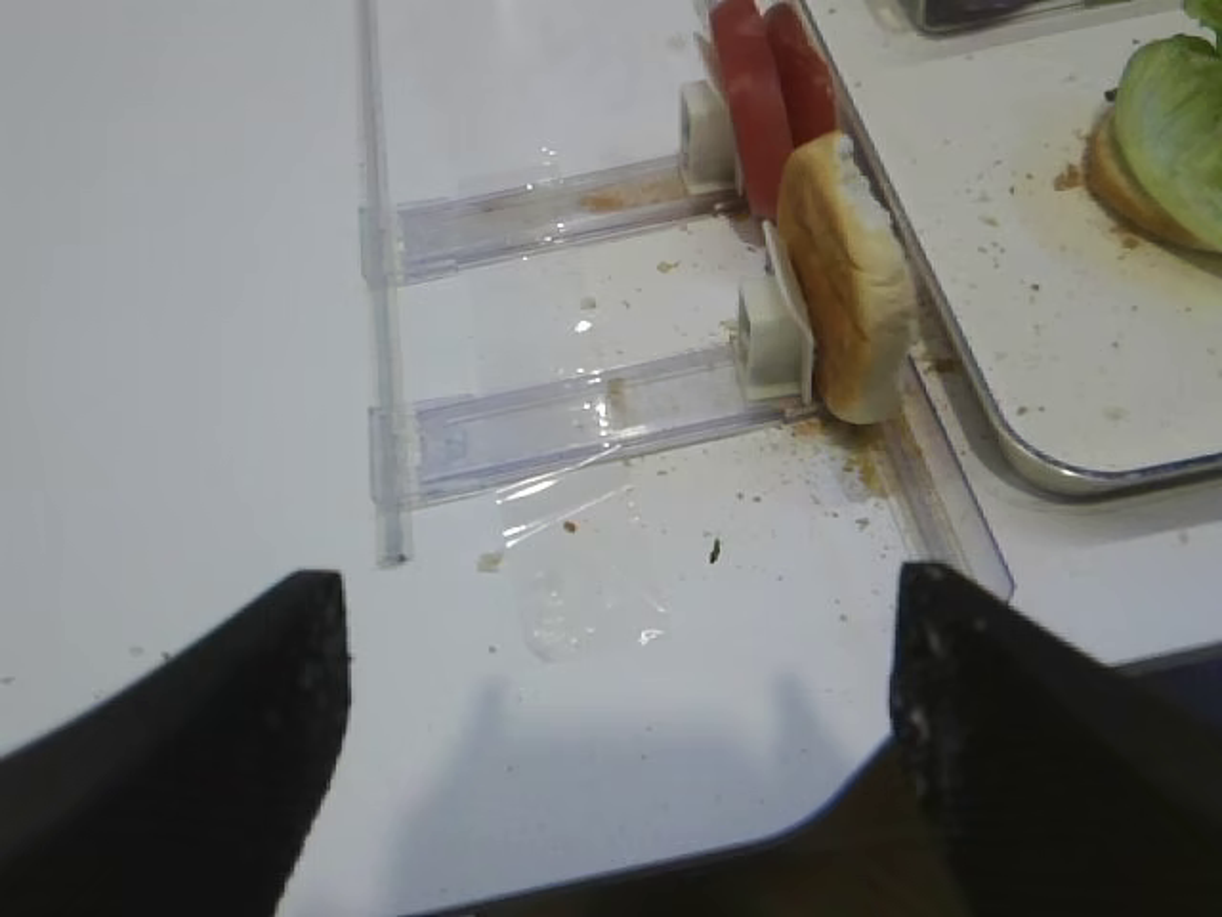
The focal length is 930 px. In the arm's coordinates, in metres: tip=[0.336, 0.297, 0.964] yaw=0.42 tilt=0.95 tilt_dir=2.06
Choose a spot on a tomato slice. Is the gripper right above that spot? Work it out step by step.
Tomato slice: at (739, 37)
Going straight down, the gripper lands at: (666, 835)
Gap right in the image ≈ 0.036 m
Gap up in the image ≈ 0.240 m
Image right, in the arm's axes = (cos(yaw), sin(yaw)) = (cos(0.42), sin(0.42)) = (0.913, 0.408)
Image up, in the arm's axes = (-sin(yaw), cos(yaw)) = (-0.408, 0.913)
Move = gap right × image right + gap up × image up = 0.036 × (0.913, 0.408) + 0.240 × (-0.408, 0.913) = (-0.065, 0.234) m
Target = tip + move = (0.336, 0.297) + (-0.065, 0.234) = (0.271, 0.531) m
Distance to move = √((-0.065)² + 0.234²) = 0.243 m
Lined up (within 0.02 m)? 0.243 ≥ 0.02, so no
